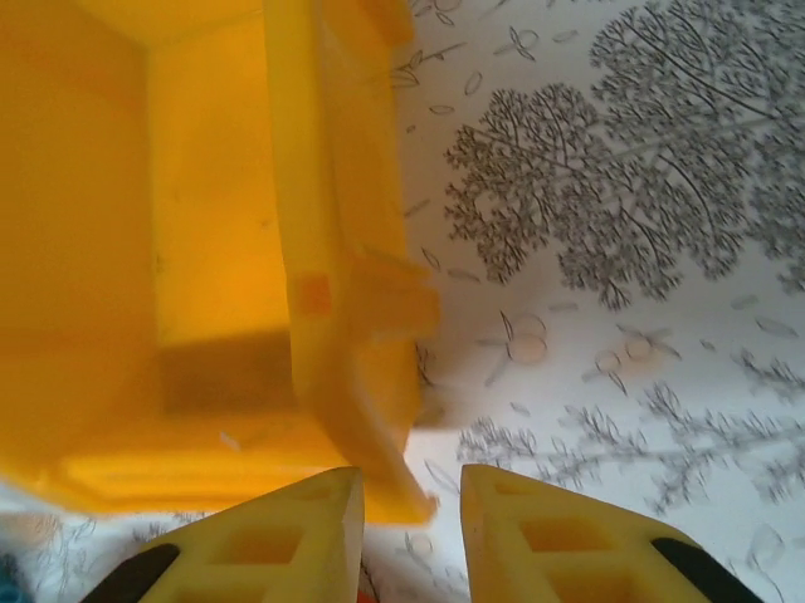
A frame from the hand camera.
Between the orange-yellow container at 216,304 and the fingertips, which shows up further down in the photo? The fingertips are further down in the photo.
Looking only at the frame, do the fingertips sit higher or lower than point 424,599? In the frame, the fingertips appear higher than point 424,599.
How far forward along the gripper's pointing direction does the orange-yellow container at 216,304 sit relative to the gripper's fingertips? Roughly 8.9 centimetres ahead of the tips.
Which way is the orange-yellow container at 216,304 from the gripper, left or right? For the orange-yellow container at 216,304, it's left.
